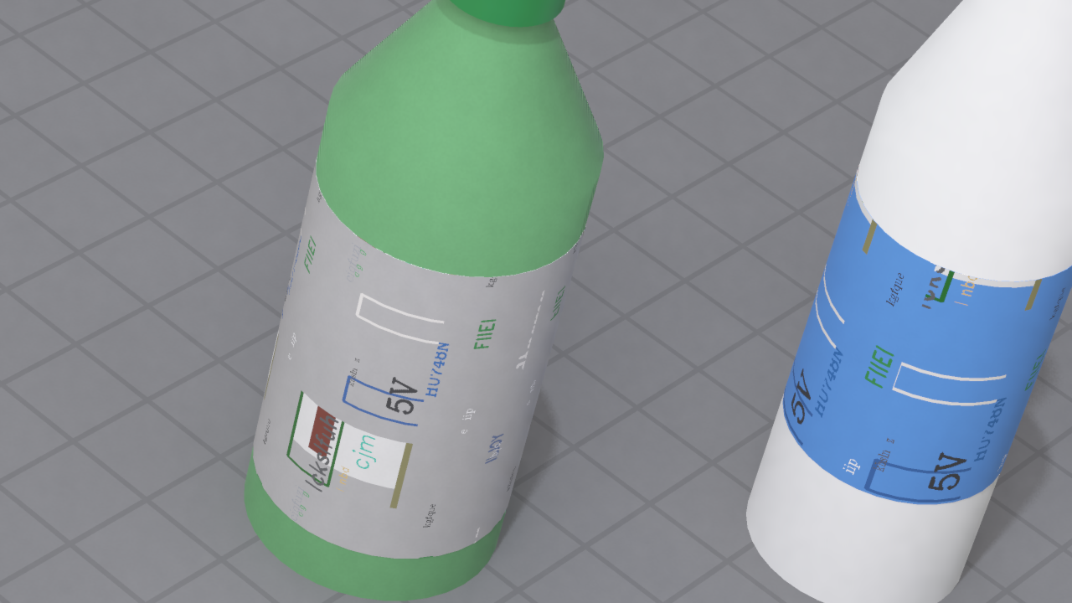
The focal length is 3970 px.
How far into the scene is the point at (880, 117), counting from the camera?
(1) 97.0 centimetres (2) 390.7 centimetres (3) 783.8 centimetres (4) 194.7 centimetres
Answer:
1
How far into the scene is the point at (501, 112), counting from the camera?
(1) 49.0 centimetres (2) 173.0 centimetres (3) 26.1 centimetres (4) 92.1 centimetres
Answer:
4
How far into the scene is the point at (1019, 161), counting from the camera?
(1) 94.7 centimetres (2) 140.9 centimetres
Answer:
1
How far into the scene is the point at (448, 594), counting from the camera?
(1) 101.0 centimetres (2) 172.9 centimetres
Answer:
1
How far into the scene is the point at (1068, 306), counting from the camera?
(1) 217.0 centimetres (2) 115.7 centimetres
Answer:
2
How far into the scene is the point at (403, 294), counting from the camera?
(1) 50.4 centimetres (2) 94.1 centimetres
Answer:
2
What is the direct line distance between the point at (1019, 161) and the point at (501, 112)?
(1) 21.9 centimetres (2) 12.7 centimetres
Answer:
2
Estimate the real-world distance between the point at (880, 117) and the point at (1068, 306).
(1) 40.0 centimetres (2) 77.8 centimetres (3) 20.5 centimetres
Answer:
3
